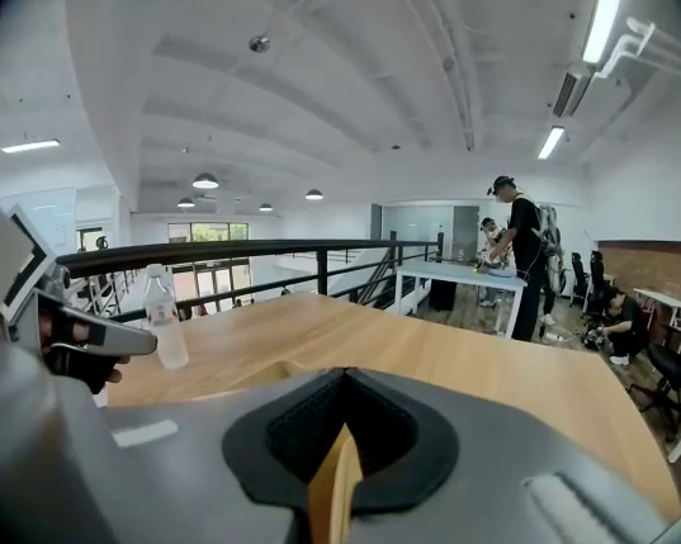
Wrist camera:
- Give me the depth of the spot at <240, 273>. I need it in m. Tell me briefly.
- The depth of the spot at <240, 273> is 6.142 metres.
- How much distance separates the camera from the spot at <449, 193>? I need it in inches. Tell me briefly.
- From the lens, the spot at <449, 193> is about 159.6 inches away.
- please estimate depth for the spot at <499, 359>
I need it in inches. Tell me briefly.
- In camera coordinates, the spot at <499, 359> has a depth of 13.7 inches.
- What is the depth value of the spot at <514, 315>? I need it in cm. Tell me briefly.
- Seen from the camera, the spot at <514, 315> lies at a depth of 121.2 centimetres.
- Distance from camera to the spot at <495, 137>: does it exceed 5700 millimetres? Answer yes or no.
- No
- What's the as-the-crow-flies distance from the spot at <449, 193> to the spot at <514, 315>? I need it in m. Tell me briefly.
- The distance from the spot at <449, 193> to the spot at <514, 315> is 3.835 metres.
